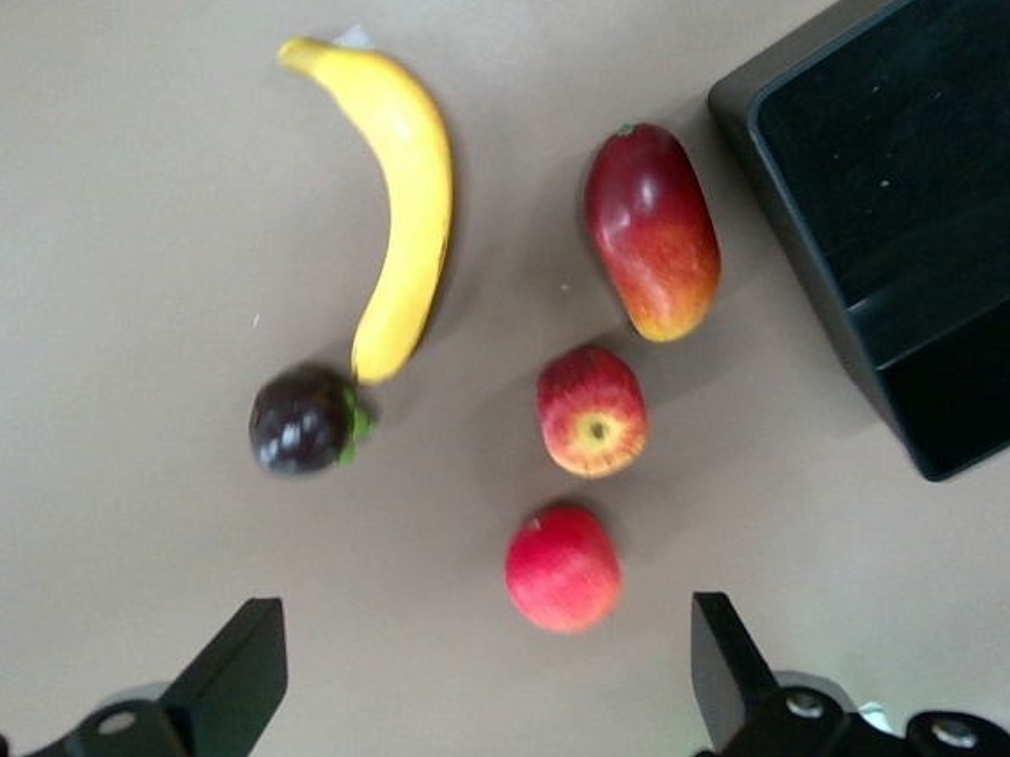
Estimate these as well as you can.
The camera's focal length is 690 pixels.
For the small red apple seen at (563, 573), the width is 7.4 centimeters.
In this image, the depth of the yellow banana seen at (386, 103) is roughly 34.1 centimeters.
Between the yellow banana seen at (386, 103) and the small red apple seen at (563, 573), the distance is 29.4 centimeters.
